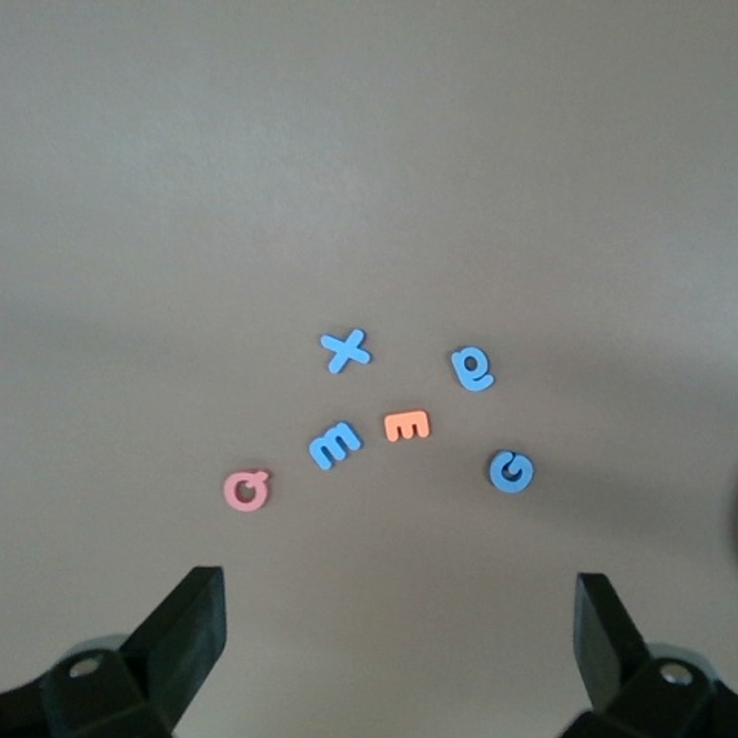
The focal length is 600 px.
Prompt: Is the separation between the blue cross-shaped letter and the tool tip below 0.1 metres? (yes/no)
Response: no

